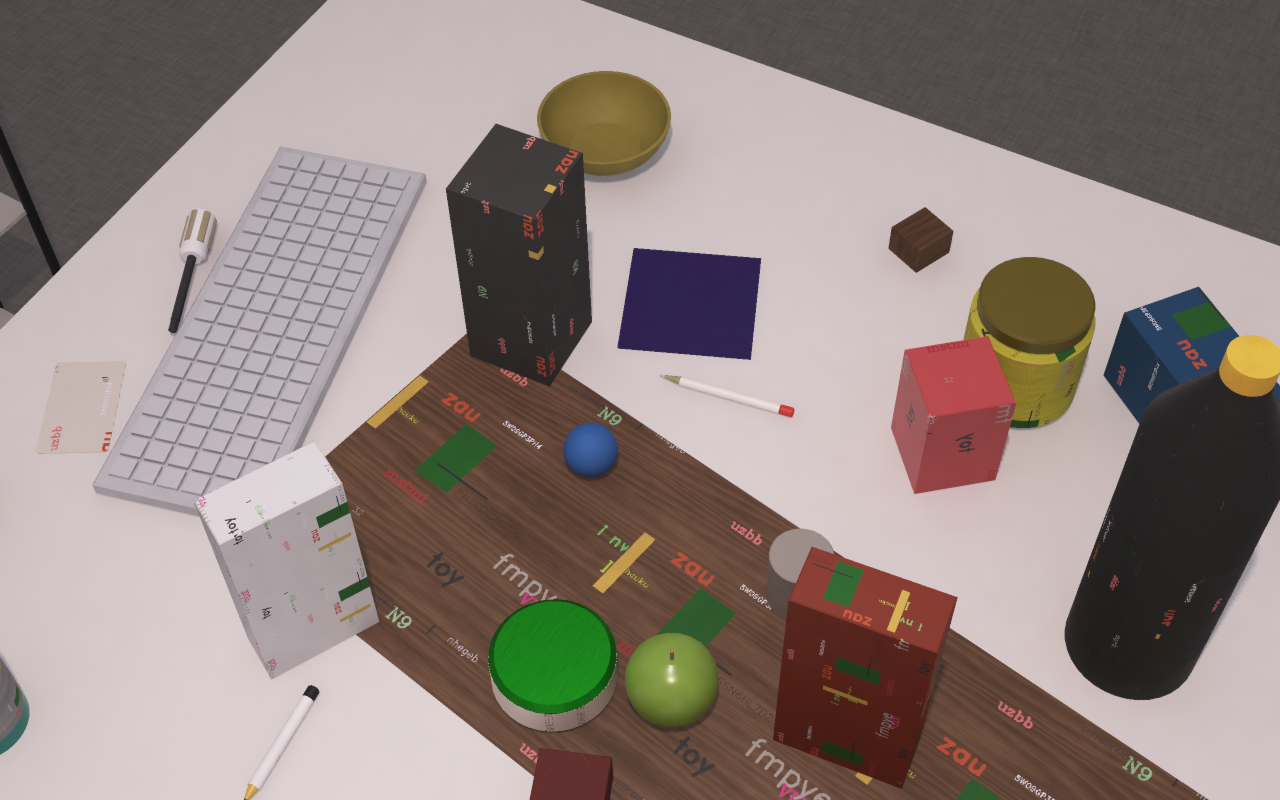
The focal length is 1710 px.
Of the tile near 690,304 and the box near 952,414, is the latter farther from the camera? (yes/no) No
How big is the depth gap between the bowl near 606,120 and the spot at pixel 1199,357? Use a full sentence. The distance from the camera to the bowl near 606,120 exceeds that to the spot at pixel 1199,357 by 0.25 m.
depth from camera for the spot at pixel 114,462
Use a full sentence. The z-distance from the camera to the spot at pixel 114,462 is 1.24 m.
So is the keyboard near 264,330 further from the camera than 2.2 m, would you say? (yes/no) No
